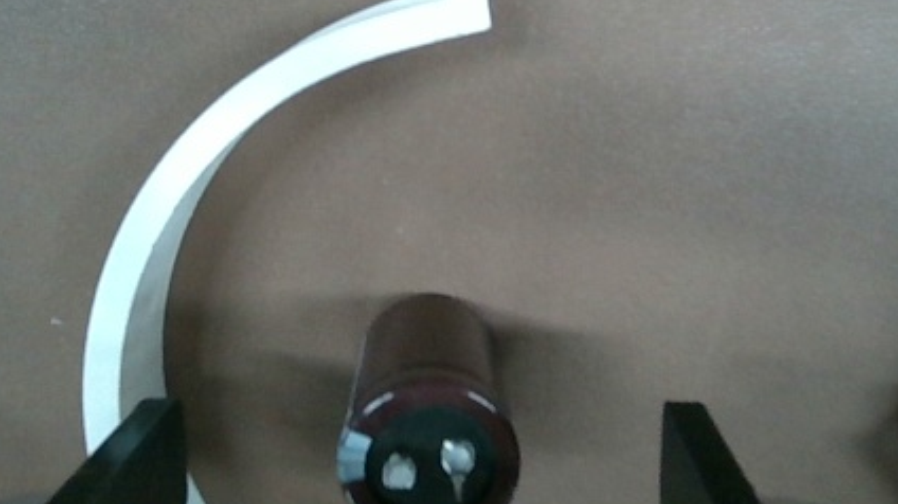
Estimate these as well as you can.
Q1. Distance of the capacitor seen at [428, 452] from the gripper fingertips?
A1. 34 millimetres

